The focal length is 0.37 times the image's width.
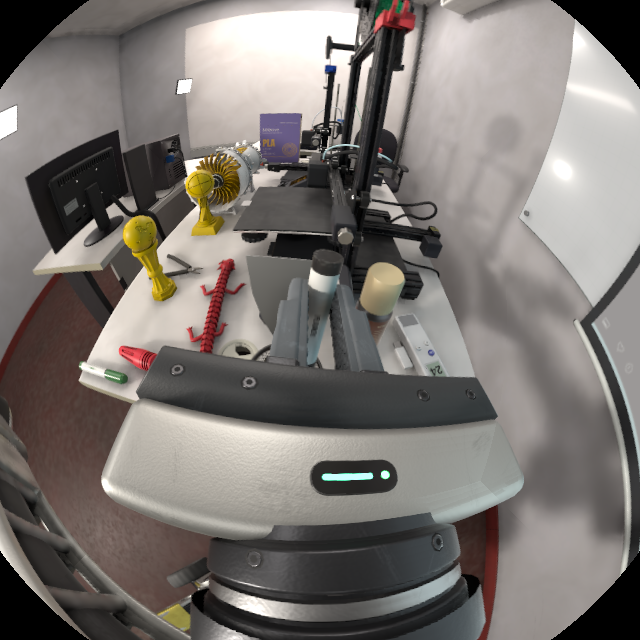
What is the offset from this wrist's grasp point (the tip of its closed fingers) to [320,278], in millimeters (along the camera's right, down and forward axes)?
(1, -7, -22)

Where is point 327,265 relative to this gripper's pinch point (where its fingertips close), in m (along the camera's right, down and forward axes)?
(0.005, -0.013, -0.028)

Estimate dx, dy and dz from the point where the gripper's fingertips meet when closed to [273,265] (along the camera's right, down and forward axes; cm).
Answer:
(-3.9, -3.1, 4.6)

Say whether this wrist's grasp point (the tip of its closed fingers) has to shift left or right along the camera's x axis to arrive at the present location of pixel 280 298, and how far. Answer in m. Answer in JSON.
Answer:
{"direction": "left", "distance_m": 0.036}

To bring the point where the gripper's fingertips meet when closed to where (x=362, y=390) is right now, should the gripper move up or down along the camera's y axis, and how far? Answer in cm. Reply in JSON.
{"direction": "down", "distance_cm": 3.6}

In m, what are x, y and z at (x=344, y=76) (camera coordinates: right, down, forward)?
(0.267, -2.650, 1.605)

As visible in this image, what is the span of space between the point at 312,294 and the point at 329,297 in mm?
10

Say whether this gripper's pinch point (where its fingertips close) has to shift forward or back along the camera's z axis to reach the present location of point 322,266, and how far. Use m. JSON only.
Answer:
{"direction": "back", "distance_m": 0.027}

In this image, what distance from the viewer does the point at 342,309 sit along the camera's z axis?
12.3cm

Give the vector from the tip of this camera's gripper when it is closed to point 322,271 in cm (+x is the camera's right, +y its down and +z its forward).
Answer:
(0.2, -1.0, -2.5)

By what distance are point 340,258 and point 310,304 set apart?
0.033 m

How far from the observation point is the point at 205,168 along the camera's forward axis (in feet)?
1.842

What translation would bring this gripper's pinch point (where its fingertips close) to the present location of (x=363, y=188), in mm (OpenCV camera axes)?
(62, -169, 145)

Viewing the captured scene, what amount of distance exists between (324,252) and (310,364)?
0.285 ft

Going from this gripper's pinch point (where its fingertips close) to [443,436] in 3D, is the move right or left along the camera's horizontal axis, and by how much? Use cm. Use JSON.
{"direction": "right", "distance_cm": 3.4}

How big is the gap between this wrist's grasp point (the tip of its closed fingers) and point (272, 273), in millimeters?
70

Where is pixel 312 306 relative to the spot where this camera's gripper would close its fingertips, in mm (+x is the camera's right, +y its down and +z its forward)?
(-4, 8, -9)

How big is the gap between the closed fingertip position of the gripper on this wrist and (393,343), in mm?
274

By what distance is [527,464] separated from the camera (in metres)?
0.587

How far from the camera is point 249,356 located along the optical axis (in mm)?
357
